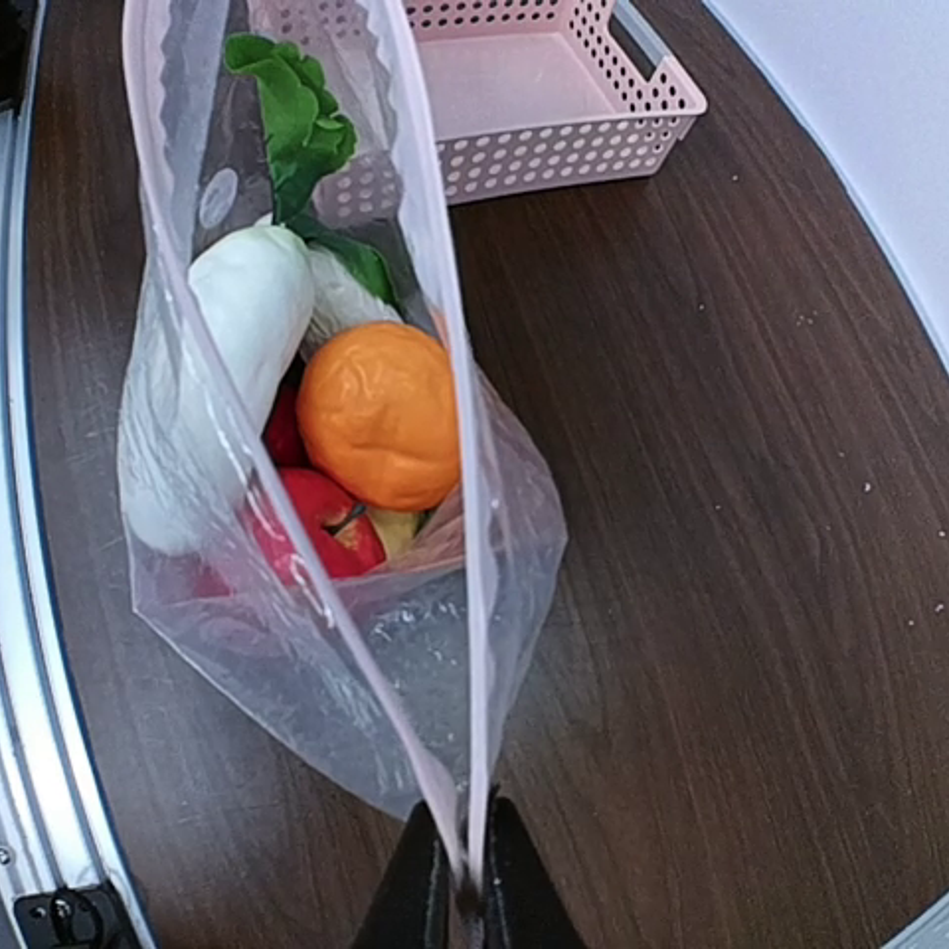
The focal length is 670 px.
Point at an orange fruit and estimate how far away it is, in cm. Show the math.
Position in the image: (374, 396)
Opposite edges: (369, 325), (384, 506)
Size in the image = sqrt((384 - 369)^2 + (506 - 325)^2) = 182 px
True size: about 7.3 cm
Depth = focal length * true size / size in the image = 670 * 7.3 / 182 = 26.9 cm
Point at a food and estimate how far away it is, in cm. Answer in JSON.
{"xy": [343, 534], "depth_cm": 26.5}
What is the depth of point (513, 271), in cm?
43.9
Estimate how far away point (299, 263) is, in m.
0.24
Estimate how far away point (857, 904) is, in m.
0.34
